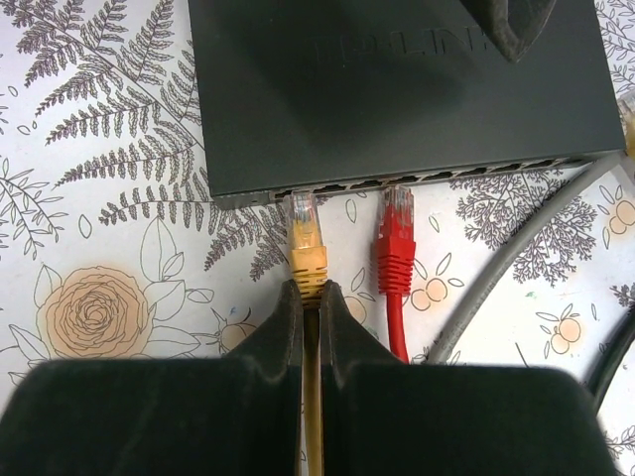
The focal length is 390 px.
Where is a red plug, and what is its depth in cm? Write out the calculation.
Position in the image: (395, 240)
Edge pixels: (378, 274), (411, 274)
Span in the image = 411 - 378 = 33 px
True span ~ 1.2 cm
Distance from the camera = focal length * true span / span in the image = 390 * 1.2 / 33 = 14.2 cm
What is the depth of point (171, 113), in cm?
16.0
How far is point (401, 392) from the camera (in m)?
0.03
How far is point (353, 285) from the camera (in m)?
0.16
